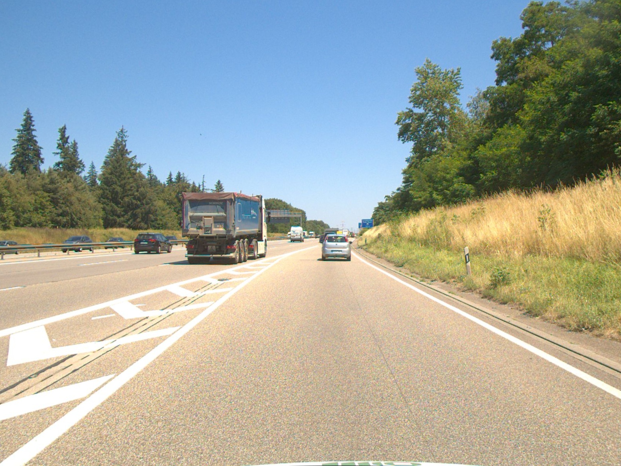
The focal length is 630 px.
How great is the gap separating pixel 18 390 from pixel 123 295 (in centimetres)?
865

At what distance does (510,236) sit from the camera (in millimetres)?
19476

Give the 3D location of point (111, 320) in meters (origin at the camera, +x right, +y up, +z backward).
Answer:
(-3.27, -1.38, -10.48)

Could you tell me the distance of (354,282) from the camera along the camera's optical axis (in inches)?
721

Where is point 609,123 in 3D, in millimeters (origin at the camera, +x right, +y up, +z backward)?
(12219, 4274, -25104)

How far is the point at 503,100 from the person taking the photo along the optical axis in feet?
149

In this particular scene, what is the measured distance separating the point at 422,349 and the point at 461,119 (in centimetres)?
5979

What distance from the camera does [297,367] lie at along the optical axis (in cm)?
701

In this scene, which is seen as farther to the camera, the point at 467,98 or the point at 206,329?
the point at 467,98

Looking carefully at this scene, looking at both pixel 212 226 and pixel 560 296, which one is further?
pixel 212 226

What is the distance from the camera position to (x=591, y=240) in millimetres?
14420

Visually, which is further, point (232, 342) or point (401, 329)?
point (401, 329)

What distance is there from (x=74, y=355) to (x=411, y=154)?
5733 centimetres

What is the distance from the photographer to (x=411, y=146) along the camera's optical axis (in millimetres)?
63908

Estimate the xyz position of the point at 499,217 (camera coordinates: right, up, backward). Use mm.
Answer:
(7323, 564, -23993)

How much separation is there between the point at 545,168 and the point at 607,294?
2399 centimetres

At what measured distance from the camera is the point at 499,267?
1556 centimetres

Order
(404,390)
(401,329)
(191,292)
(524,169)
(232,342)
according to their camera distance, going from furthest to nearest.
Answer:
(524,169)
(191,292)
(401,329)
(232,342)
(404,390)

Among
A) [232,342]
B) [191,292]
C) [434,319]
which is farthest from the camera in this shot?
[191,292]

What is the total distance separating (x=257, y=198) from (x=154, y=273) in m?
17.6

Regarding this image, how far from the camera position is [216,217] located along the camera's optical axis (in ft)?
94.9

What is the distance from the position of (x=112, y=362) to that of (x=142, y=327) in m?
2.69

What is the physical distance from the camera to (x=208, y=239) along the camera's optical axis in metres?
29.7
